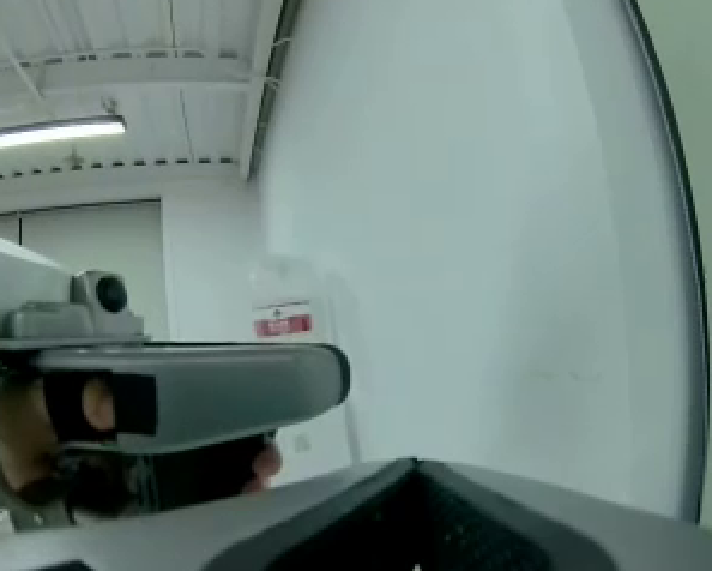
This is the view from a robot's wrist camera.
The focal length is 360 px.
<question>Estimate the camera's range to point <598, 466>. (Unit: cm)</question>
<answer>32 cm, roughly.</answer>
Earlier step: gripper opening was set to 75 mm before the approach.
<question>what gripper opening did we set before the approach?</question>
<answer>It was set to 75 mm.</answer>
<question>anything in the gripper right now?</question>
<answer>Nothing that I can see</answer>
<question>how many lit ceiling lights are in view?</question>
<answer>There's one lit ceiling light in view.</answer>
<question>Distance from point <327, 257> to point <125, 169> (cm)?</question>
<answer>Looks like 352 cm.</answer>
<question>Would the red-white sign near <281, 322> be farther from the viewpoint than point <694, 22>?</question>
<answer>yep</answer>
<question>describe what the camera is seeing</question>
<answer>A grey handheld device with a small camera on top and a hand behind it, next to a big plain white surface, in a white room with a red and white label in the background.</answer>
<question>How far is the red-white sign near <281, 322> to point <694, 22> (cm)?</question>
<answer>Roughly 120 cm.</answer>
